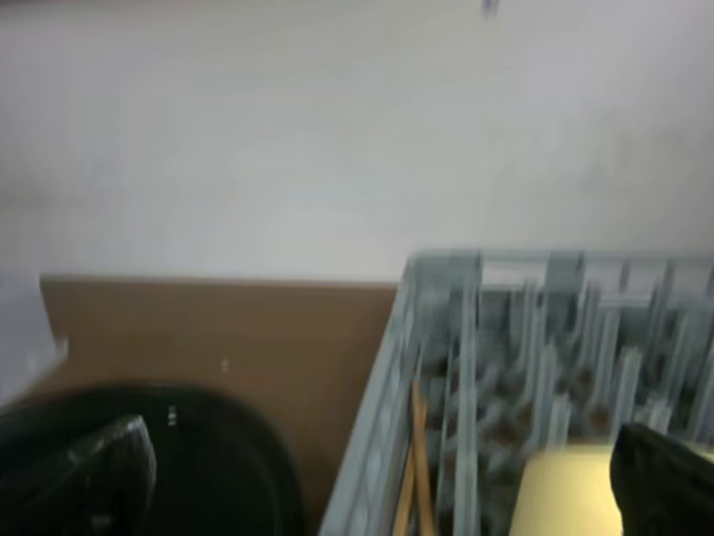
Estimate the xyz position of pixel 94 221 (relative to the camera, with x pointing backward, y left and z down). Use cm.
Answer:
(-72.9, 38.7, -6.9)

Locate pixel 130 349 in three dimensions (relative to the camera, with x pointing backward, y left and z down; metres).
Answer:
(-0.560, 0.257, 0.092)

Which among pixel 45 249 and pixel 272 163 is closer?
pixel 272 163

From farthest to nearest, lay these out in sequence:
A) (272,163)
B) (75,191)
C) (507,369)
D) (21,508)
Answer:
(75,191), (272,163), (507,369), (21,508)

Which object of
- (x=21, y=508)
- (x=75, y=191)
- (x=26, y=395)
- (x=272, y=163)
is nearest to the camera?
(x=21, y=508)

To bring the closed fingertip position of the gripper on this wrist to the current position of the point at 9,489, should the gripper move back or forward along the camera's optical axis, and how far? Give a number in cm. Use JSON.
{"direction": "back", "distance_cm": 2.9}

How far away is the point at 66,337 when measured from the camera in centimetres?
59.9

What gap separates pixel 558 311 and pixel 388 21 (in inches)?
14.51

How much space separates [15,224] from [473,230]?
69.1 cm

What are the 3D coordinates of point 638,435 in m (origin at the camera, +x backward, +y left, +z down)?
(-0.084, -0.051, 0.030)

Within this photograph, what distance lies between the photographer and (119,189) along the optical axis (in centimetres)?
69.9

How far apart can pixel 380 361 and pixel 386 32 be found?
399 millimetres

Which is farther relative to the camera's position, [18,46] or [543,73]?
[18,46]

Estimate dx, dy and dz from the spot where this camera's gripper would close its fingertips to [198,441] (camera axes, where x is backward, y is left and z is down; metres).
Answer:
(-0.314, 0.136, 0.110)

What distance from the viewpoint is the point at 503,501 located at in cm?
31.4

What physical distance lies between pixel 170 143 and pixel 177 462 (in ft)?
1.410

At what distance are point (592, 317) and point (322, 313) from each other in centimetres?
30.9

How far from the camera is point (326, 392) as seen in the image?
0.459m

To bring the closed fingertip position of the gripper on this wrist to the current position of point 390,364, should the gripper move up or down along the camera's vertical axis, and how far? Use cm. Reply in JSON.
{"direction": "down", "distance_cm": 3.1}

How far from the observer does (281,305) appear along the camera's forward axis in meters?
0.632

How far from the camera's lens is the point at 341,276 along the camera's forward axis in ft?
2.214

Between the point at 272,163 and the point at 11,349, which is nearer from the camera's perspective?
the point at 11,349

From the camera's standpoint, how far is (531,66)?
526 mm

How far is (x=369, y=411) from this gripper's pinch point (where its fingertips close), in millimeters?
194

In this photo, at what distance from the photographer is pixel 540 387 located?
0.398 m

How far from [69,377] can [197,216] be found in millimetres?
264

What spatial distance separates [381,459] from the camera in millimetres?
310
